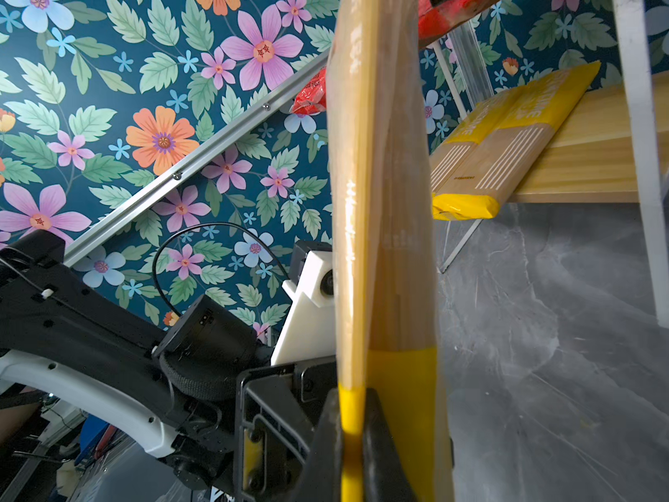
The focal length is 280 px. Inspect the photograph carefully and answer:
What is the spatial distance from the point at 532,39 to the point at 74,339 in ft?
2.487

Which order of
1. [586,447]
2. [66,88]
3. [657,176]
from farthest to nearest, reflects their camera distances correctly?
1. [66,88]
2. [586,447]
3. [657,176]

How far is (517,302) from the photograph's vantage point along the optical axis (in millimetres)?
378

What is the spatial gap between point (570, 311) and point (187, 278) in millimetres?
695

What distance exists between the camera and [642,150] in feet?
0.600

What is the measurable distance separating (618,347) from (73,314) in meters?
0.519

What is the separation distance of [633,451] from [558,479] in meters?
0.064

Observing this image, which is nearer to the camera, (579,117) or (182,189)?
(579,117)

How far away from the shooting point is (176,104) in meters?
0.539

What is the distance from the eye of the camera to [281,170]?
24.59 inches

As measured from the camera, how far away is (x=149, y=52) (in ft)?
1.657

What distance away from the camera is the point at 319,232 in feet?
2.269

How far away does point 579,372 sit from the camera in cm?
28.4

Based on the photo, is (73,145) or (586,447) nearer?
(586,447)

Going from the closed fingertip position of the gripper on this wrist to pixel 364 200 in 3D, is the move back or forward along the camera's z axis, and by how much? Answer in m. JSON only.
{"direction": "back", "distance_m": 0.023}

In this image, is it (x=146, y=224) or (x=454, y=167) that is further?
(x=146, y=224)

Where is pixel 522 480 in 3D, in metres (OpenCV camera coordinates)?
(0.176, 0.200, 0.257)

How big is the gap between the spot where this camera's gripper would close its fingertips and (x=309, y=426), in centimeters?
5.9

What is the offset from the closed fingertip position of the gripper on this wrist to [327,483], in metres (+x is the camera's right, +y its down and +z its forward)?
(-0.006, -0.003, -0.036)

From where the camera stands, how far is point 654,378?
0.246m

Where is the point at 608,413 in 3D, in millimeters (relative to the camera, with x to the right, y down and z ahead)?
(256, 142, 251)

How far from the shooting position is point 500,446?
28.4cm

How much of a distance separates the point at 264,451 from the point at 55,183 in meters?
0.637

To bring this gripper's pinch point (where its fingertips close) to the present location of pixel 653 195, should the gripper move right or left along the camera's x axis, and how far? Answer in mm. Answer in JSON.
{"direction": "right", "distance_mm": 235}

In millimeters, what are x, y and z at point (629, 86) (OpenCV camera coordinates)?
(191, -100, 167)

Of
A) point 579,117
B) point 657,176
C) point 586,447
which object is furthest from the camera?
point 579,117

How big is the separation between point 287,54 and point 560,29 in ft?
1.572
